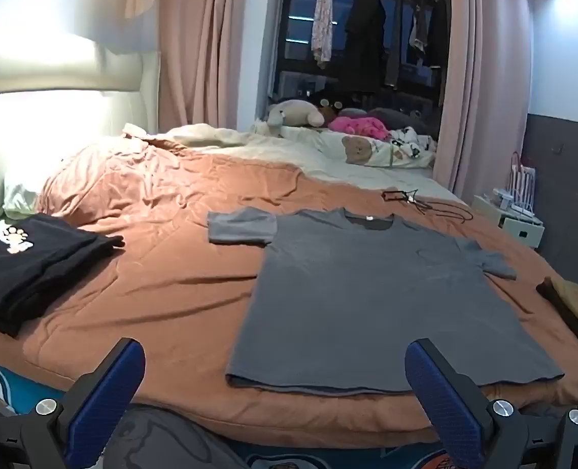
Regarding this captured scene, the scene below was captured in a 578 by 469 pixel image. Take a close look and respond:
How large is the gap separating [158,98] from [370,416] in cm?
197.2

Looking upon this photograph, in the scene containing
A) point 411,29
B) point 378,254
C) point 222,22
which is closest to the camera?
point 378,254

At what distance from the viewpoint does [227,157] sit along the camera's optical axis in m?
1.253

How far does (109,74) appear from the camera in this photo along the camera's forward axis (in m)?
1.213

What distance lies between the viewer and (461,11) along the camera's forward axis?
1.420 metres

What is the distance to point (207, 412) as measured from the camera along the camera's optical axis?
282mm

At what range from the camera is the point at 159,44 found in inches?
61.17

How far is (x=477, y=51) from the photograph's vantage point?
4.954ft

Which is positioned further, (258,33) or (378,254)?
(258,33)

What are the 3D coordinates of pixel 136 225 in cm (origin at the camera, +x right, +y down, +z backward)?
(-37.7, -2.4, -71.2)

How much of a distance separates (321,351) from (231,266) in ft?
0.913

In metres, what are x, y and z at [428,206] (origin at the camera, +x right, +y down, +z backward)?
(0.574, -0.120, -1.191)

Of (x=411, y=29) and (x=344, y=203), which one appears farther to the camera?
(x=411, y=29)

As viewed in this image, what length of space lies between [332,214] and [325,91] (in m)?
1.890

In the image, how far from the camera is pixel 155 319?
40.2 cm

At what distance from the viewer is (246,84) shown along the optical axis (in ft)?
5.910

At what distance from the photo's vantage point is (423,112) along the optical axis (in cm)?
263.3

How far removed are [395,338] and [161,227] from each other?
584 mm

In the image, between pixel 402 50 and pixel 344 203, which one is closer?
pixel 344 203

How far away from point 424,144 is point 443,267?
158.2 centimetres

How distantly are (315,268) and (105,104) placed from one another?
4.304 feet

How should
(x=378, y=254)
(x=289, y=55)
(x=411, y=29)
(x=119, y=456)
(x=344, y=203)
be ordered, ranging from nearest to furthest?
(x=119, y=456) < (x=378, y=254) < (x=344, y=203) < (x=411, y=29) < (x=289, y=55)

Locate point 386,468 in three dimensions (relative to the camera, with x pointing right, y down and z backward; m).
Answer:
(0.156, 0.353, -0.361)
